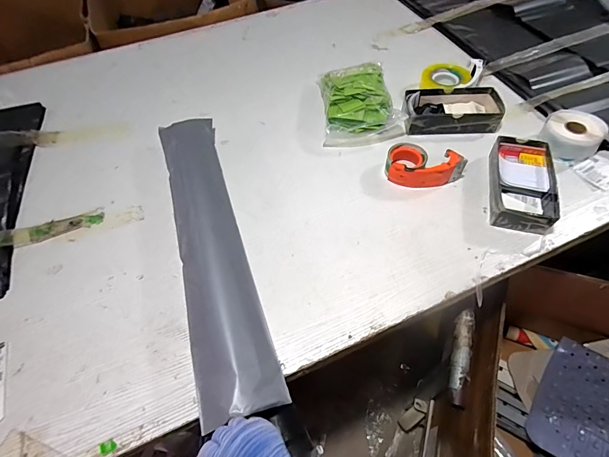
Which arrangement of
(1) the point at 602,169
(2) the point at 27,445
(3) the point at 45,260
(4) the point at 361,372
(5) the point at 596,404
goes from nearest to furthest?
(2) the point at 27,445, (3) the point at 45,260, (1) the point at 602,169, (5) the point at 596,404, (4) the point at 361,372

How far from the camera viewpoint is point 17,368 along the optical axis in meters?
0.55

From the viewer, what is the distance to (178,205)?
2.211ft

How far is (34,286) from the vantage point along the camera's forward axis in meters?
0.64

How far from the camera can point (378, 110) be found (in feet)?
2.64

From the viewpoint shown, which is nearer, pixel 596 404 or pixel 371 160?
pixel 371 160

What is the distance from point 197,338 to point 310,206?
1.142ft

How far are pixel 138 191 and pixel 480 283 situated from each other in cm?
72.7

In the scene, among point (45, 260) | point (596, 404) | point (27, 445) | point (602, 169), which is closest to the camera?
point (27, 445)

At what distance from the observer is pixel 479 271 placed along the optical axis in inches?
24.44

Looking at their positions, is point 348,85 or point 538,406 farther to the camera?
point 538,406

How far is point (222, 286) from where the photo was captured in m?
0.55

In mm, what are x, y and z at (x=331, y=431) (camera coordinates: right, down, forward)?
(95, 717, 1204)

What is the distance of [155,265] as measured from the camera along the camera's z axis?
0.66 m

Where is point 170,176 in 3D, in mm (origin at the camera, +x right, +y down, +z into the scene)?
(-289, -111, 731)

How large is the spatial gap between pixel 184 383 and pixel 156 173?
1.507 ft

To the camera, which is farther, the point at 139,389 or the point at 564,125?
the point at 564,125

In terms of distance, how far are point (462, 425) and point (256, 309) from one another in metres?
0.59

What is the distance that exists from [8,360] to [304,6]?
1321mm

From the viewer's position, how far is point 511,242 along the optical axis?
0.65 meters

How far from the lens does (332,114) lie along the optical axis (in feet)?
2.71

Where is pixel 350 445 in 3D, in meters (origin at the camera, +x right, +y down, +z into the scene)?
(0.158, 0.746, 1.169)

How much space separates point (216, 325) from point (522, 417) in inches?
35.94
